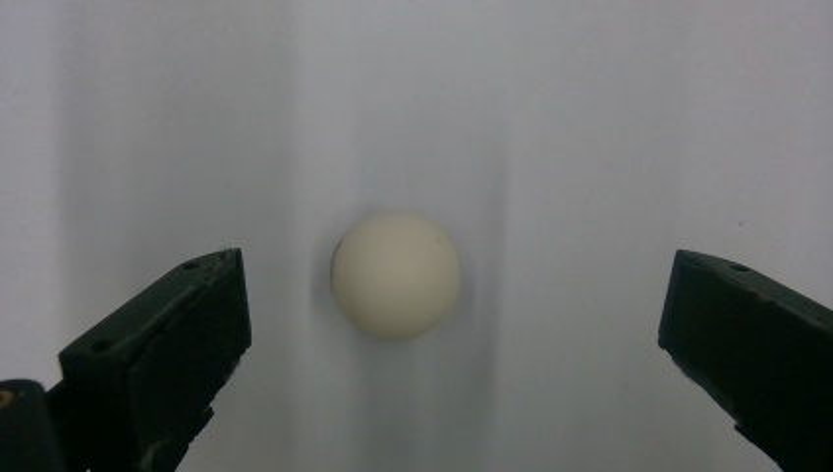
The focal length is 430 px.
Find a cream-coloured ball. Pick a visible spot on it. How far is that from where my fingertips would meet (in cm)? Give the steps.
Where the fingertips would meet: pixel (452, 264), depth ≈ 11.4 cm
Cream-coloured ball: pixel (395, 274), depth ≈ 11.8 cm
Forward = object depth − fingertip depth = 11.8 − 11.4 = 0.4 cm
Right of the fingertips ≈ -1.5 cm
Down from the fingertips ≈ 0.3 cm
Total distance = √(forward² + right² + down²) = √(0.4² + (-1.5)² + 0.3²) = 1.6 cm
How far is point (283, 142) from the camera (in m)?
0.152
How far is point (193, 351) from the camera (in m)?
0.069
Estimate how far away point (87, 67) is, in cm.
14.9
